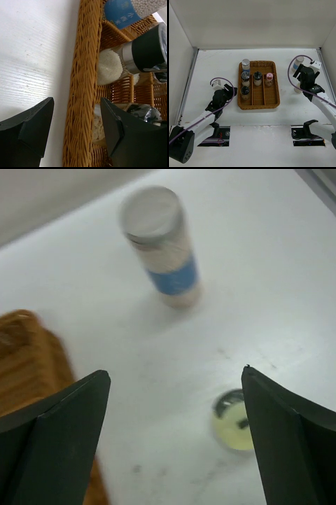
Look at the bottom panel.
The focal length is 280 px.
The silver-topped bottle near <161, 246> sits 14.4cm from the gripper's fingertips.
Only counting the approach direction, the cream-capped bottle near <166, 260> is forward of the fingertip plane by 15.0cm.
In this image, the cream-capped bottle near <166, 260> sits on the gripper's left.
